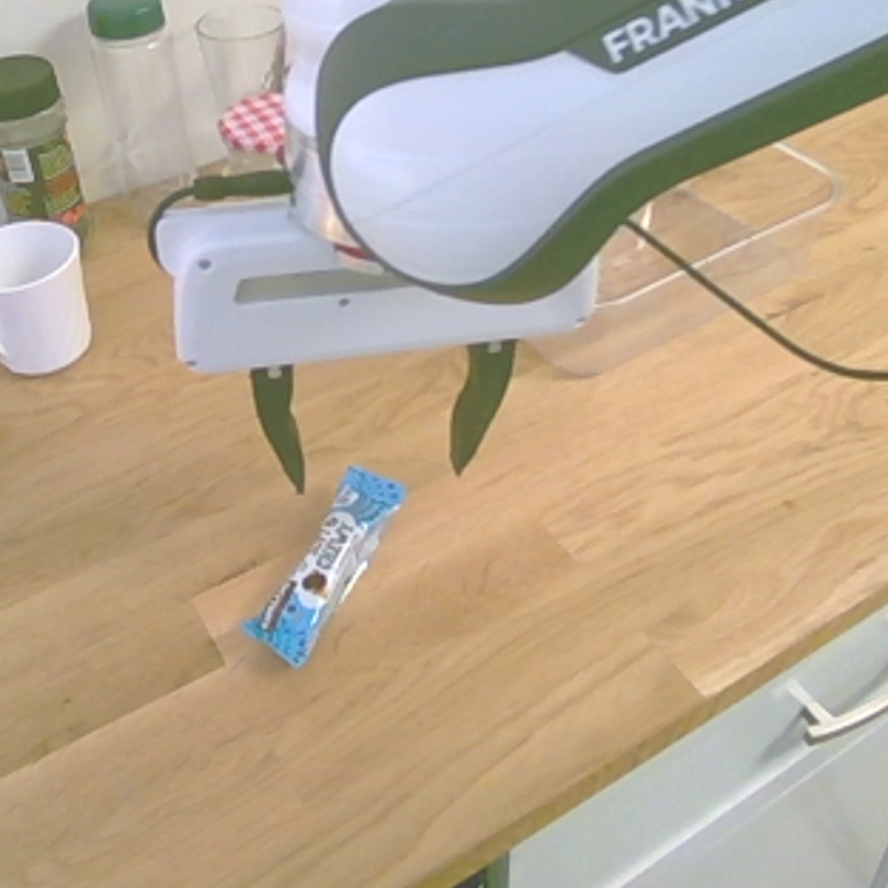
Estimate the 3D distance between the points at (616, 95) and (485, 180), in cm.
4.2
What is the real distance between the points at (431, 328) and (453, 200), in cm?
22.0
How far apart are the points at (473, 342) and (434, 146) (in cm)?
25.0
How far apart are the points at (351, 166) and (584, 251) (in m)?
0.071
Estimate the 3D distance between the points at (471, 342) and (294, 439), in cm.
10.3
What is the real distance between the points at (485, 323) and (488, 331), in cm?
0.6
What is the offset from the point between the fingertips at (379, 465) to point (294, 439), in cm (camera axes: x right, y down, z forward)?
-4.4, -1.9, -3.6
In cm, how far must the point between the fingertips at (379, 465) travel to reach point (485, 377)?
8.4
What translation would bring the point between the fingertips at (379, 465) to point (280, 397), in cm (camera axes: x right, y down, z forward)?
-5.0, -4.2, -5.4
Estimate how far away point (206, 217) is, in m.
0.487
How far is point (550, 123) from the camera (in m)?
0.291
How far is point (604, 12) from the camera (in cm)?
27.4
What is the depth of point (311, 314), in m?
0.509
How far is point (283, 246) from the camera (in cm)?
48.5
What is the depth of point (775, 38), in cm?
25.9
